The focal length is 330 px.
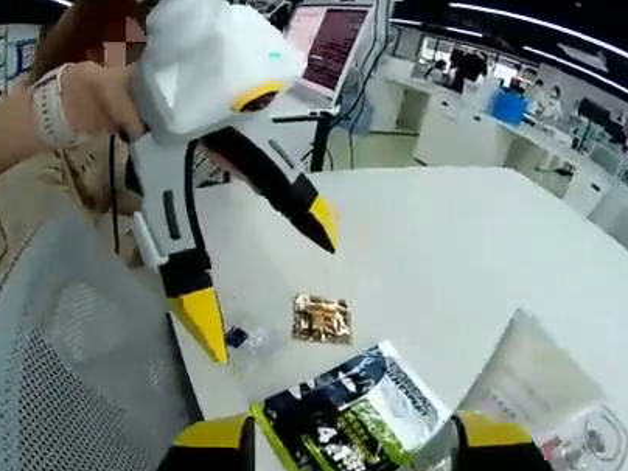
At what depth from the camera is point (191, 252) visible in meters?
0.165

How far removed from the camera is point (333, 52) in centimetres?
61.7

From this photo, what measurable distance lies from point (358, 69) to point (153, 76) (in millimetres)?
3928

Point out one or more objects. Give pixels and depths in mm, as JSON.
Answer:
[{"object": "sachet", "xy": [345, 429], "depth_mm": 240}, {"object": "tube", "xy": [529, 375], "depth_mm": 113}, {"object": "gold packet", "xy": [322, 317], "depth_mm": 352}]

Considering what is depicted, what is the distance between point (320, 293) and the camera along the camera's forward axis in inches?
15.24

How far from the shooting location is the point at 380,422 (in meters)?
0.249

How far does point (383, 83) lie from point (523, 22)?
3280 millimetres

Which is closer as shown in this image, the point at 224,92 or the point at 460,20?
the point at 224,92

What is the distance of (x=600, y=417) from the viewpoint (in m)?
0.092

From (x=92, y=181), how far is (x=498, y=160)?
113.22 inches

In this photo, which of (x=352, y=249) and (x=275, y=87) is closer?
(x=275, y=87)

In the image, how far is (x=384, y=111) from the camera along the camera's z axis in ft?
11.668

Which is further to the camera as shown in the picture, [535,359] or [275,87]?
[275,87]

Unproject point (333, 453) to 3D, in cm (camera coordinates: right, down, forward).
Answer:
(1.1, 17.4, 22.1)

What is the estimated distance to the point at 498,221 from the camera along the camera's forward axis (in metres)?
0.630

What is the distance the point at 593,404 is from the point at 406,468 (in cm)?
17.5

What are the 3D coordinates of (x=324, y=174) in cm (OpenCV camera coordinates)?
(2.0, -12.8, 68.3)

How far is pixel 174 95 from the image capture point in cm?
13.0
